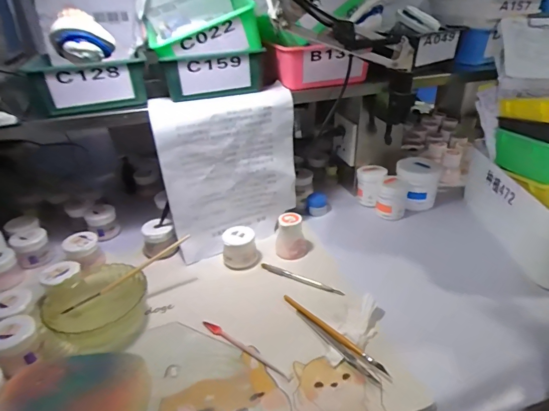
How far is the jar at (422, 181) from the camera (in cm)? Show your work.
Edges: (418, 157), (418, 211)
Real size across the view ≈ 10.3 cm
Size in pixels = 211 - 157 = 54 px
Focal length ≈ 380 px
Distance = focal length * real size / size in pixels = 380 * 10.3 / 54 = 72.5 cm
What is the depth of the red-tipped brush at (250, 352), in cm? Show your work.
Edges: (204, 321), (289, 381)
Real size across the view ≈ 12.5 cm
Size in pixels = sqrt((289 - 204)^2 + (381 - 321)^2) = 104 px
Distance = focal length * real size / size in pixels = 380 * 12.5 / 104 = 45.7 cm
